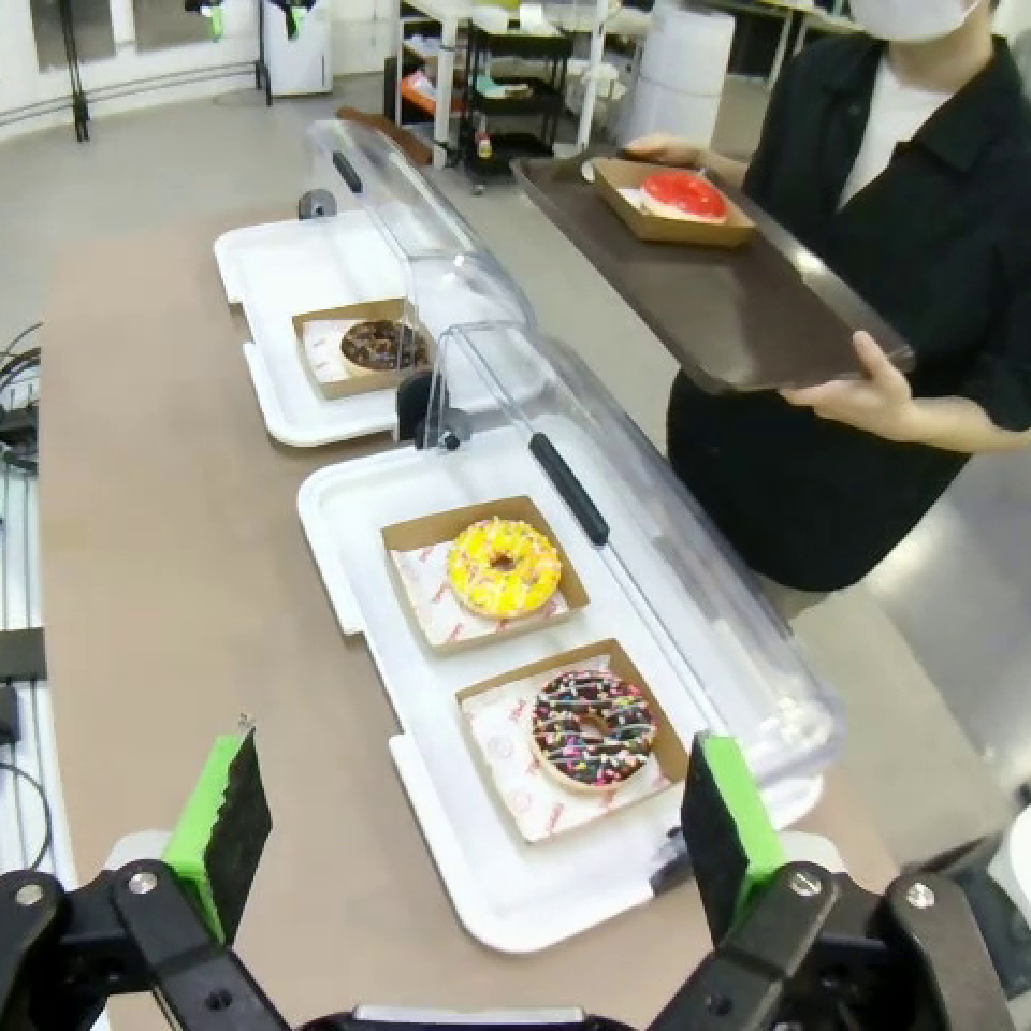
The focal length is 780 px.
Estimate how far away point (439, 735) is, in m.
0.566
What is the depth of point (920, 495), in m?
0.705
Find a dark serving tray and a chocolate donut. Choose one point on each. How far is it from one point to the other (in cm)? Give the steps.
Dark serving tray: pixel (759, 316), depth ≈ 62.7 cm
Chocolate donut: pixel (591, 718), depth ≈ 55.1 cm
Offset in the image plane ≈ 36.7 cm
Depth offset = 62.7 - 55.1 = 7.6 cm
Straight-line distance = √(offset in the image plane² + depth offset²) = √(36.7² + 7.6²) = 37.5 cm
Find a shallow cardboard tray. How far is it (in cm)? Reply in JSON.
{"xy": [439, 527], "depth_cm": 68.4}
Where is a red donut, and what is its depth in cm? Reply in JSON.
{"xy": [677, 194], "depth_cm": 71.6}
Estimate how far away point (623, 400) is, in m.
2.231
